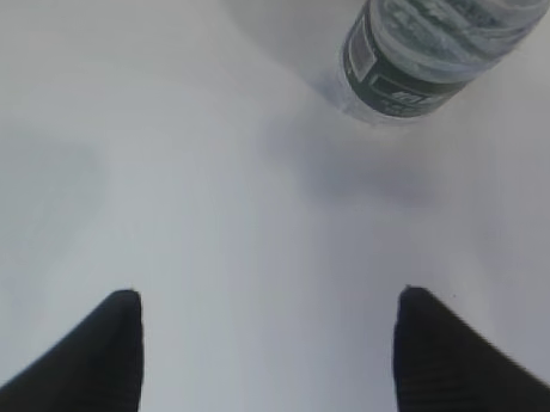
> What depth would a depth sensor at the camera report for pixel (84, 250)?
0.281 m
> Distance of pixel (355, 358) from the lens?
0.288 m
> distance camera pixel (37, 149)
0.284 m
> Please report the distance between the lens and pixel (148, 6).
0.296 m
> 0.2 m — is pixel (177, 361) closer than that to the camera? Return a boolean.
false
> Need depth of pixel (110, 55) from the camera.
0.292 m
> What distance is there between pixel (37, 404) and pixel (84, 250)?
0.212 m
